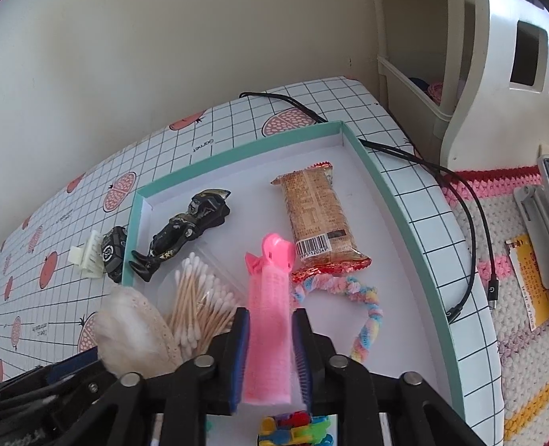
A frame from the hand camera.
Question: Checking: how far is the surface at (420, 205) from my camera right now in cm? Answer in a sentence.
Answer: The surface at (420, 205) sits about 18.8 centimetres away.

Question: How far does the camera sit from the surface at (249, 425) in cm? Answer in a sentence.
Answer: The surface at (249, 425) sits about 12.4 centimetres away.

Question: I need to know if the surface at (305, 59) is closer than 55 centimetres to the camera.
Answer: yes

Question: Figure out the depth difference between the surface at (454, 141) and the closer surface at (234, 388)
Use cm. Answer in a sentence.
Answer: My estimate is 10.1 centimetres.

Question: Which one is closer up, the surface at (397, 249) or the surface at (103, 104)? Tell me briefly.
Answer: Going with the surface at (397, 249).

Question: What distance separates the surface at (234, 388) from the surface at (249, 425) in cm? Answer in a sentence.
Answer: My estimate is 10.6 centimetres.

